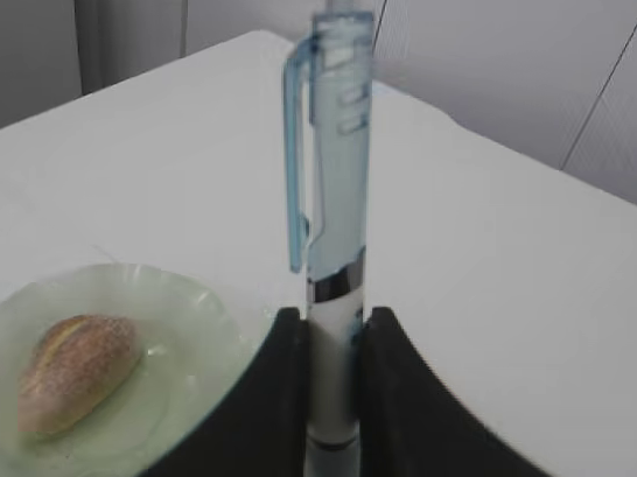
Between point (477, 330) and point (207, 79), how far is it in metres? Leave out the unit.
0.589
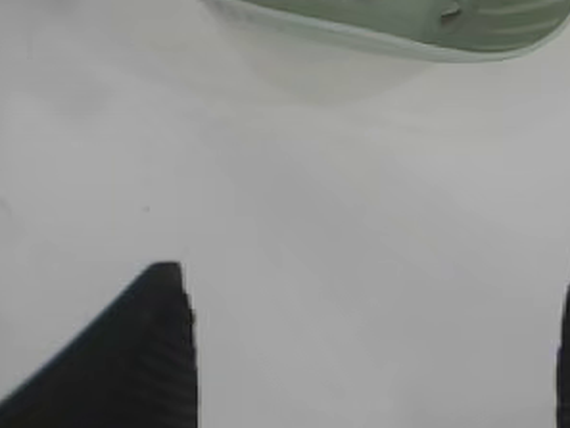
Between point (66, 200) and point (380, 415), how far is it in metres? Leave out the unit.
0.150
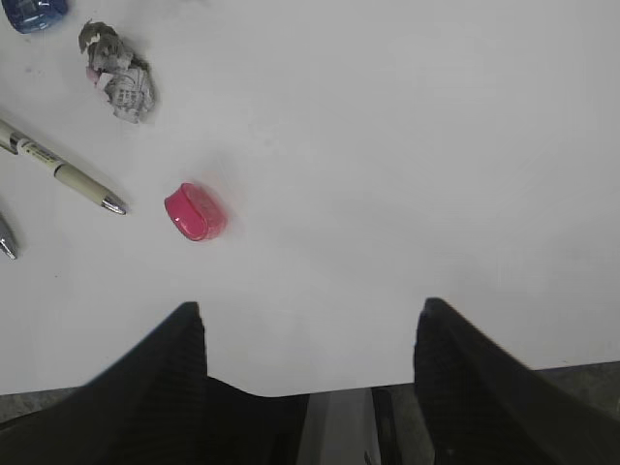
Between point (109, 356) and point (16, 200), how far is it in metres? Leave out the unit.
0.133
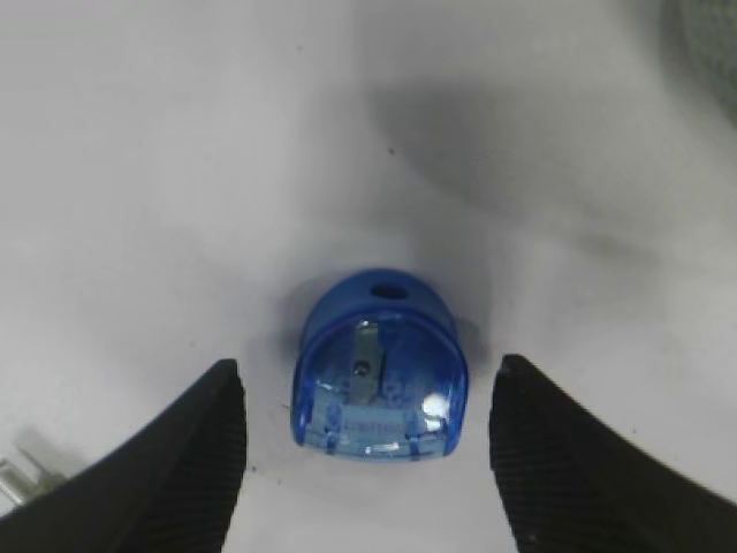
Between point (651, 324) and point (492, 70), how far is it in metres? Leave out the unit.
0.069
